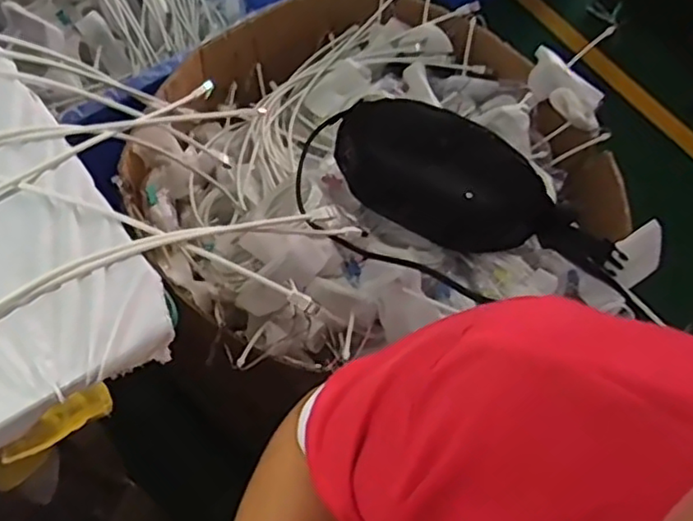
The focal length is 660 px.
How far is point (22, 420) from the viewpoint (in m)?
0.422

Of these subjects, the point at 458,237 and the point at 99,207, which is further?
the point at 458,237

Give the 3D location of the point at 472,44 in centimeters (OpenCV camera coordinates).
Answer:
(18.0, -31.2, 102.5)

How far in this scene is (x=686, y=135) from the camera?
158.3cm

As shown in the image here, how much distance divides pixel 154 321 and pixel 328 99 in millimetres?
621

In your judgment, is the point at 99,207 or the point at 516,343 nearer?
the point at 516,343

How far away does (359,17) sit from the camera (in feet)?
3.509

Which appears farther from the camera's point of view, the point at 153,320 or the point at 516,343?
the point at 153,320

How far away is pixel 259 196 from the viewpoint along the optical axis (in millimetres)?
898

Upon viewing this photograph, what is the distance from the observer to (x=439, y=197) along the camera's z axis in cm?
75.0

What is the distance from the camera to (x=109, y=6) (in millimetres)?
1133

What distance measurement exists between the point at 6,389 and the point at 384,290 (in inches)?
16.44

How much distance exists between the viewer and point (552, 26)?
1.781 meters

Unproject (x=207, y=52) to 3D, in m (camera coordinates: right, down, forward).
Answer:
(-0.201, -0.293, 0.958)

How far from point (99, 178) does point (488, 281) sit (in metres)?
0.492

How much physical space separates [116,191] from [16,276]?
1.210 feet

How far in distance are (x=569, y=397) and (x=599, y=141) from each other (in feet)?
2.568

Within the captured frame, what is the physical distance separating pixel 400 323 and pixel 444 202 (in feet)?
0.466

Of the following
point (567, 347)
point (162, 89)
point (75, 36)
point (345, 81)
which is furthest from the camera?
point (75, 36)

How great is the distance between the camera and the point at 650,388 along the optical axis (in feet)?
0.694

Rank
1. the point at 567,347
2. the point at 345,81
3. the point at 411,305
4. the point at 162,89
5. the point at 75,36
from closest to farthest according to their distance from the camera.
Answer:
the point at 567,347, the point at 411,305, the point at 162,89, the point at 345,81, the point at 75,36

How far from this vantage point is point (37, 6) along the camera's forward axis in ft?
3.803

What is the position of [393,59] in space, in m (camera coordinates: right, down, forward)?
(0.065, -0.291, 1.017)
